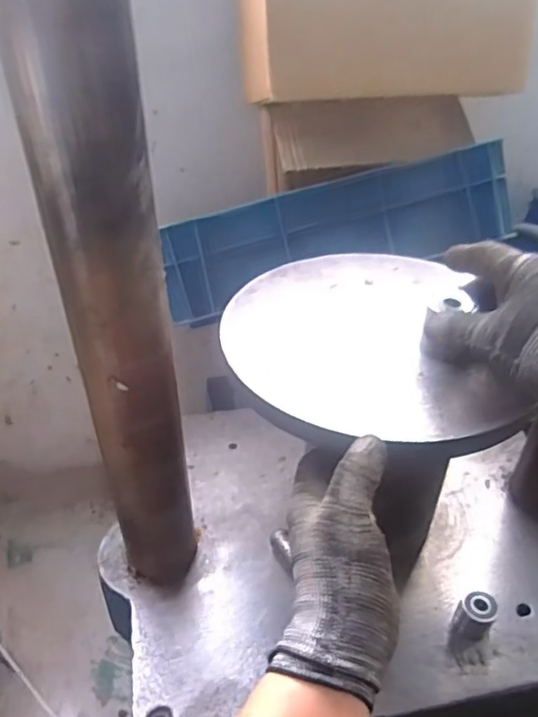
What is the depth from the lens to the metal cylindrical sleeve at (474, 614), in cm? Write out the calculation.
Edges: (472, 591), (472, 643)
Physical size parallel to the image plane ≈ 4.5 cm
Size in pixels = 643 − 591 = 52 px
Focal length ≈ 590 px
Depth = focal length × physical size ÷ size in pixels = 590 × 4.5 ÷ 52 = 51.1 cm
